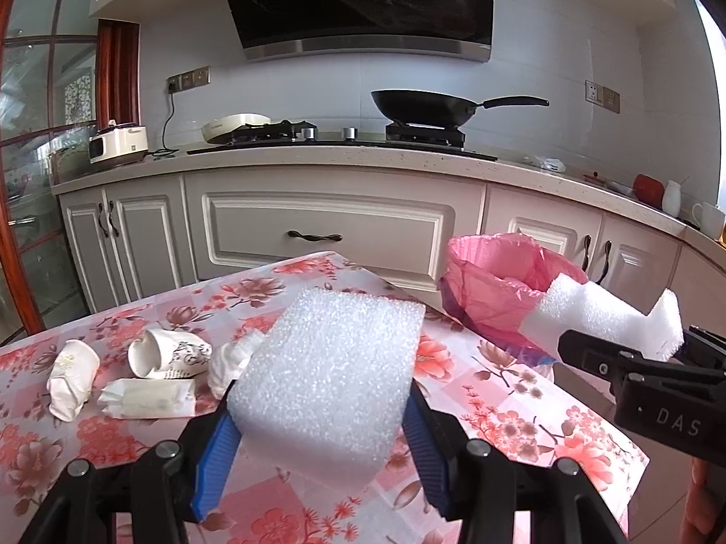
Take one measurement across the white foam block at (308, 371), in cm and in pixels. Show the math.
Actual size ≈ 5.2 cm
Endpoints: (254, 352), (404, 406)
Size in pixels = sqrt((404 - 254)^2 + (406 - 352)^2) = 159 px
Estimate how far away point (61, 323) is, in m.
1.243
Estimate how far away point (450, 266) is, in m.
0.429
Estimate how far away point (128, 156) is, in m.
1.083
